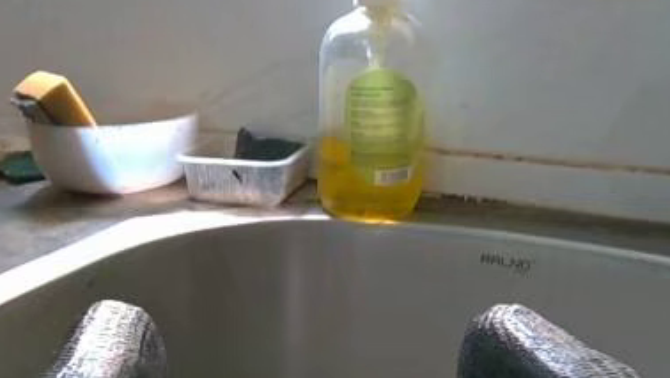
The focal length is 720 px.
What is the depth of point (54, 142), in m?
0.500
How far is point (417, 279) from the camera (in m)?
0.456
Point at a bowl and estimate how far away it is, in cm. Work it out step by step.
Location: (100, 158)
Opposite edges: (36, 161), (179, 153)
Apparent size = sqrt((179 - 36)^2 + (161 - 153)^2) = 143 px
True size: about 10.6 cm
Distance from the camera = focal length * true size / apparent size = 720 * 10.6 / 143 = 53.4 cm
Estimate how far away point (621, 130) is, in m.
0.430
